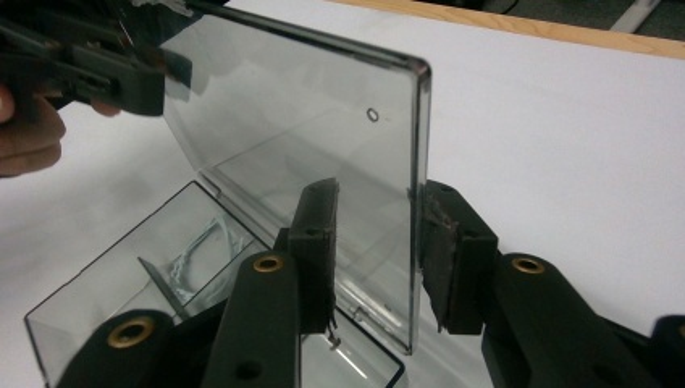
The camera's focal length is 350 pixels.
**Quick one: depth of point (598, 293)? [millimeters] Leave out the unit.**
184

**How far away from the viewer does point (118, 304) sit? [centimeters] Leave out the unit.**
24.4

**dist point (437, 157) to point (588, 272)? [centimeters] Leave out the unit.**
12.1

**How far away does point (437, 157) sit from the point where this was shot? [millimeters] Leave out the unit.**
267

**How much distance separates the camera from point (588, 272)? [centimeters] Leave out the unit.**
19.2

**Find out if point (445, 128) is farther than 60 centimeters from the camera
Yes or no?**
No

